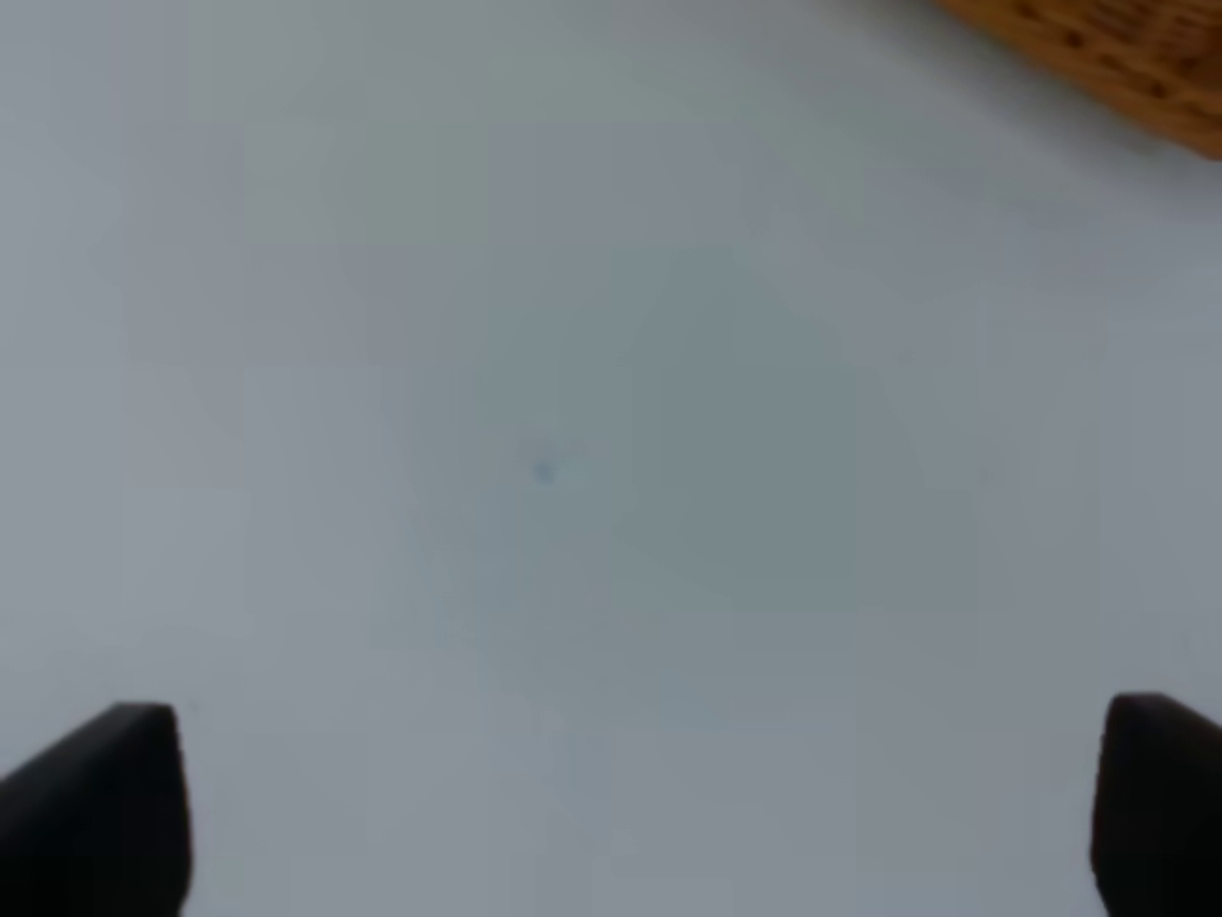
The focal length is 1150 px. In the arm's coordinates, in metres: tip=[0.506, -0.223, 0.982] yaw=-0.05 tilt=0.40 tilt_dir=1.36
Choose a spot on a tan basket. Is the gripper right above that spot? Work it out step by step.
Tan basket: pixel (1142, 56)
Going straight down, the gripper lands at: (569, 565)
Offset right in the picture ≈ 0.154 m
Offset up in the picture ≈ 0.142 m
Picture right, in the arm's axes = (cos(yaw), sin(yaw)) = (cos(-0.05), sin(-0.05)) = (0.999, -0.050)
Picture up, in the arm's axes = (-sin(yaw), cos(yaw)) = (0.050, 0.999)
Move = offset right × picture right + offset up × picture up = 0.154 × (0.999, -0.050) + 0.142 × (0.050, 0.999) = (0.161, 0.134) m
Target = tip + move = (0.506, -0.223) + (0.161, 0.134) = (0.667, -0.089) m
Distance to move = √(0.161² + 0.134²) = 0.209 m
Lined up (within 0.02 m)? 0.209 ≥ 0.02, so no
